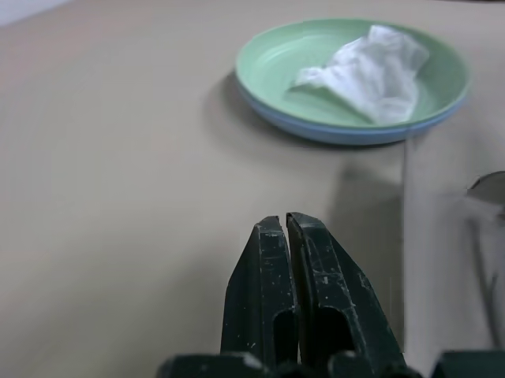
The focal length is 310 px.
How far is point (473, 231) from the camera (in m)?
0.164
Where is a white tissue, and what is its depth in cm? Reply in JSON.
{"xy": [372, 71], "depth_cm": 26.4}
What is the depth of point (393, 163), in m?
0.208
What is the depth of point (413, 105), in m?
0.237
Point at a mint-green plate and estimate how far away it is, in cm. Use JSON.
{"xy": [271, 61], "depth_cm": 29.2}
